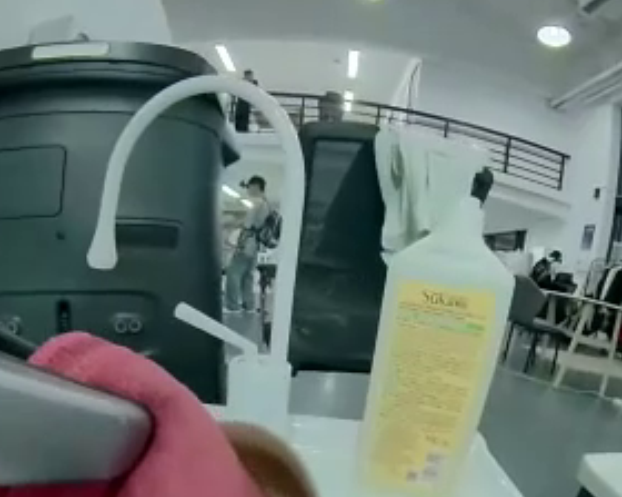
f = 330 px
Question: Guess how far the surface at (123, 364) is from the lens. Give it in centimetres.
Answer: 10.0 centimetres

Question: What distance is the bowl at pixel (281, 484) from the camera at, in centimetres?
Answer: 9.9 centimetres

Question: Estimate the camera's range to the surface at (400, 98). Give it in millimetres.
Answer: 5919 millimetres

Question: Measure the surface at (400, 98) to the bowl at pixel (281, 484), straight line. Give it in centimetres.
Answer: 660.4 centimetres

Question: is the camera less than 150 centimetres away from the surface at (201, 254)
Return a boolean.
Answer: true

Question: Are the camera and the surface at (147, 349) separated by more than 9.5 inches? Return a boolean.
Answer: true

